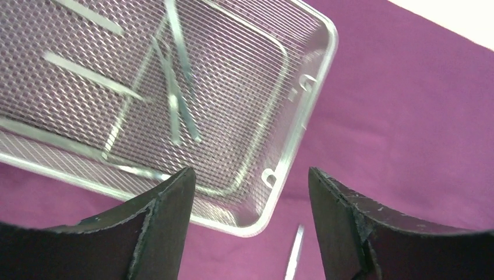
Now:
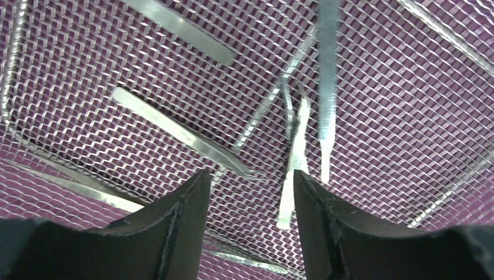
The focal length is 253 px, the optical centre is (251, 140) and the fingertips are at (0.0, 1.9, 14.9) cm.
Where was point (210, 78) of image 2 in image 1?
[108, 42]
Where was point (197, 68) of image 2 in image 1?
[99, 37]
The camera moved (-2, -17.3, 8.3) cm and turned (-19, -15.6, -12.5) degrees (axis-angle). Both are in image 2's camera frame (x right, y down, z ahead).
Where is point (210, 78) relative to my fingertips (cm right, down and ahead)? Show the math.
Same point in image 1: (108, 42)
Lens distortion: small
Without the rotation = (108, 42) rotated by (19, 15.6, 12.5) degrees = (203, -82)
Parallax in y = -82 - 78 = -160 px
Pixels from centre = -82 - 140 = -222 px
Depth = (focal length * move down - pixels from centre * move ahead) / parallax = (253 * (-17.3) - (-222) * 8.3) / (-160) = (-4376.9 - (-1842.6)) / (-160) = -2534.3 / (-160) = 15.8 cm
Right of the camera = (x - centre x) * depth / focal length = (210 - 251) * 15.8 / 253 = -2.6 cm
Down from the camera = (y - centre y) * depth / focal length = (78 - 140) * 15.8 / 253 = -3.9 cm
From the fingertips = (right, down, depth) - fingertips = (-2.6, -3.9, 15.8) - (0.0, 1.9, 14.9) = (-2.6, -5.8, 0.9) cm
Would closing now pinch that exact spot? no
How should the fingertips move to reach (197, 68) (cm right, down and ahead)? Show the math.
Same point in image 1: (99, 37)
Lens distortion: small
Without the rotation = (99, 37) rotated by (19, 15.6, 12.5) degrees = (195, -89)
Parallax in y = -89 - 68 = -157 px
Pixels from centre = -89 - 140 = -229 px
Depth = (focal length * move down - pixels from centre * move ahead) / parallax = (253 * (-17.3) - (-229) * 8.3) / (-157) = (-4376.9 - (-1900.7)) / (-157) = -2476.2 / (-157) = 15.8 cm
Right of the camera = (x - centre x) * depth / focal length = (197 - 251) * 15.8 / 253 = -3.4 cm
Down from the camera = (y - centre y) * depth / focal length = (68 - 140) * 15.8 / 253 = -4.5 cm
From the fingertips = (right, down, depth) - fingertips = (-3.4, -4.5, 15.8) - (0.0, 1.9, 14.9) = (-3.4, -6.4, 0.9) cm
Would closing now pinch that exact spot? no
